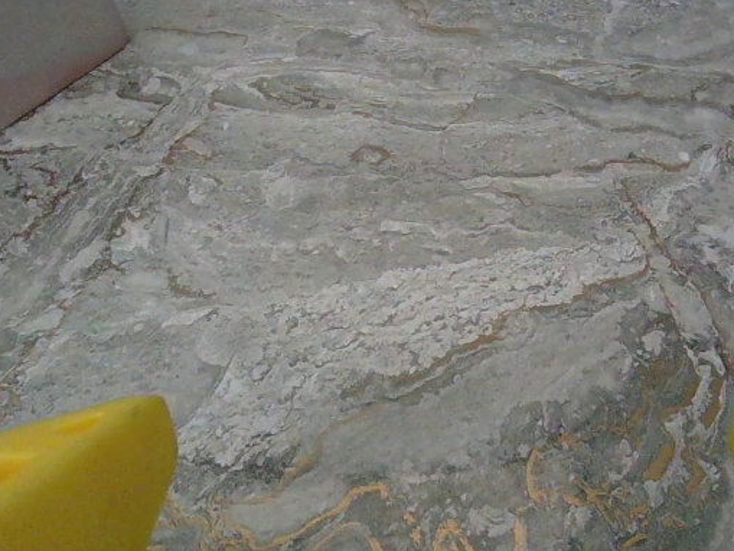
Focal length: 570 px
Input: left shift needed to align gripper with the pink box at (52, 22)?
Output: yep
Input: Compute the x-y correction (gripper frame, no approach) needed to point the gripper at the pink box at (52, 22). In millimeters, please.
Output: 159 mm to the left, 44 mm up
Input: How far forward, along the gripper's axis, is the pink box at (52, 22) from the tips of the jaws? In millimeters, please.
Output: about 165 mm
